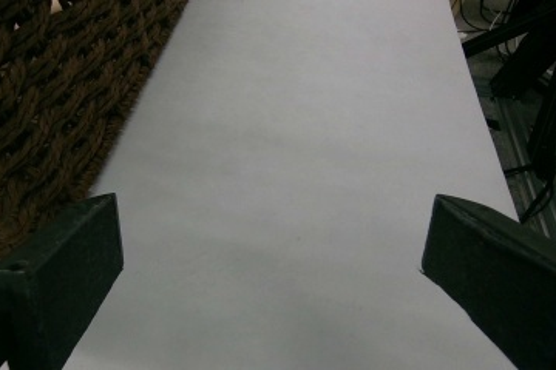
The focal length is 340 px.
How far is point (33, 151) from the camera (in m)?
0.112
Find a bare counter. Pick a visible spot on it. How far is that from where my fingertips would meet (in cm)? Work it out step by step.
Where the fingertips would meet: at (268, 204), depth ≈ 11.2 cm
Bare counter: at (286, 154), depth ≈ 17.2 cm
Ahead = object depth - fingertip depth = 17.2 - 11.2 = 6.0 cm
Right of the fingertips ≈ 1.4 cm
Down from the fingertips ≈ -2.2 cm
Total distance = √(ahead² + right² + down²) = √(6.0² + 1.4² + (-2.2)²) = 6.5 cm
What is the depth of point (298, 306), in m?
0.130
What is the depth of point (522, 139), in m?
1.060
